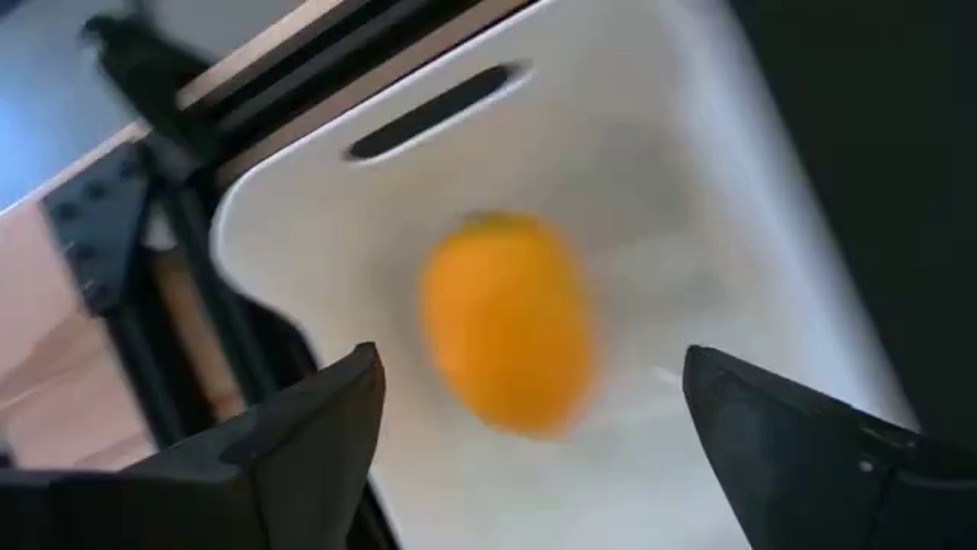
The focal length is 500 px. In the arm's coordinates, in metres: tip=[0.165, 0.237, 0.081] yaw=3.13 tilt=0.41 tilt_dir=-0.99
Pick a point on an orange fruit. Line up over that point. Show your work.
Orange fruit: pixel (507, 323)
Spot straight below the gripper: (564, 335)
Error right in the picture ≈ -0.018 m
Error up in the picture ≈ 0.005 m
Picture right, in the arm's axes = (cos(yaw), sin(yaw)) = (cos(3.13), sin(3.13)) = (-1.000, 0.012)
Picture up, in the arm's axes = (-sin(yaw), cos(yaw)) = (-0.012, -1.000)
Move = error right · picture right + error up · picture up = -0.018 · (-1.000, 0.012) + 0.005 · (-0.012, -1.000) = (0.018, -0.005) m
New position = tip + move = (0.165, 0.237) + (0.018, -0.005) = (0.183, 0.232) m
Length of the move = √(0.018² + (-0.005)²) = 0.019 m
Already lined up (within 0.02 m)? 0.019 < 0.02, so yes
